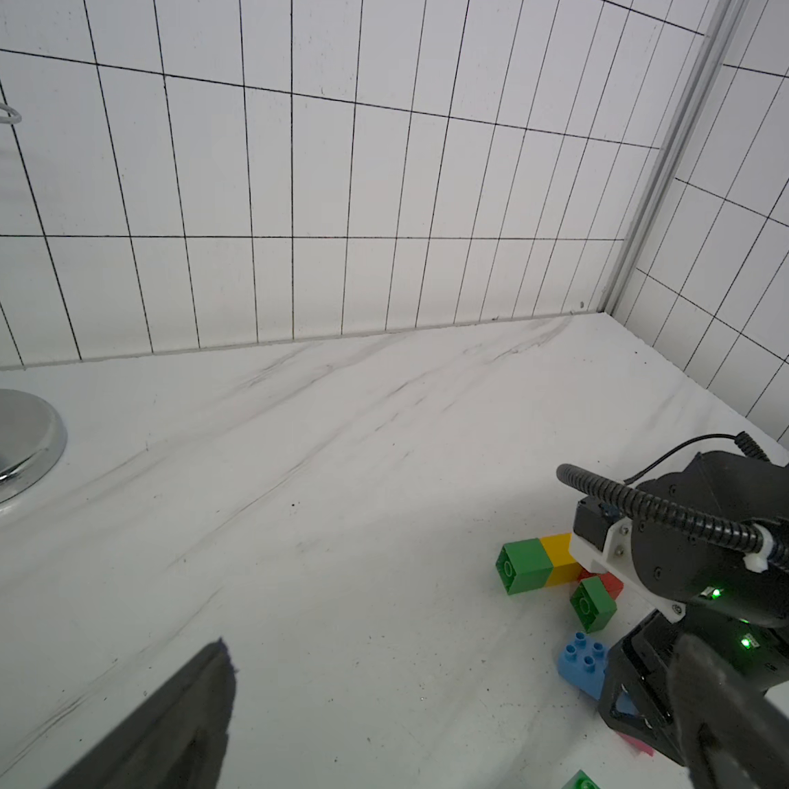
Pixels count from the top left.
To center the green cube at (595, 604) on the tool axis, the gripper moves 14.0 centimeters right and 24.2 centimeters down.
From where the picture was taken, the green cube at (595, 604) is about 40.0 centimeters away.
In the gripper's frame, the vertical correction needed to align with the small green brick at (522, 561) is 22.4 centimeters down.
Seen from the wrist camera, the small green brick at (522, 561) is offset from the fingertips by 8.1 centimeters right.
